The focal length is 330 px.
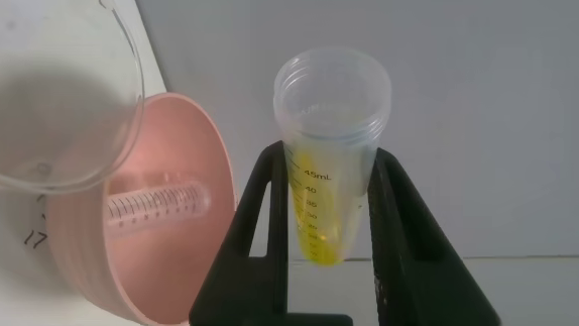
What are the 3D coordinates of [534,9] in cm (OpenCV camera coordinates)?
(18.5, -11.6, 24.2)

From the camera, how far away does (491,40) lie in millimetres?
256

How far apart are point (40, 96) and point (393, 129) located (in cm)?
27.0

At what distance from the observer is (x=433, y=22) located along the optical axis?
25.8 cm

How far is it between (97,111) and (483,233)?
0.375 meters

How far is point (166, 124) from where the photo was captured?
243mm

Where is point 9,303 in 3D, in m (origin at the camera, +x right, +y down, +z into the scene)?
(-0.150, 0.075, 0.177)

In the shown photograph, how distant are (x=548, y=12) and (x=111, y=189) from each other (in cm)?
34.4

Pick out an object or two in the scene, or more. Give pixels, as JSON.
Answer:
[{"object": "yellow tube", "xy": [328, 96]}, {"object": "clear tube", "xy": [155, 201]}]

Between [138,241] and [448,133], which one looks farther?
[448,133]

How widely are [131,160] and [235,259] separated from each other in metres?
0.195

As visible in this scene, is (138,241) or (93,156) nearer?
(93,156)

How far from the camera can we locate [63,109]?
0.717 feet

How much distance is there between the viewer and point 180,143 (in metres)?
0.261

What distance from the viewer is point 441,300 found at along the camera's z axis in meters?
0.067

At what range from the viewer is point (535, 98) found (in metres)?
0.270

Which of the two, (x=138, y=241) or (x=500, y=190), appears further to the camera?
(x=500, y=190)

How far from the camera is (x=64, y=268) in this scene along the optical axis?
16.9cm
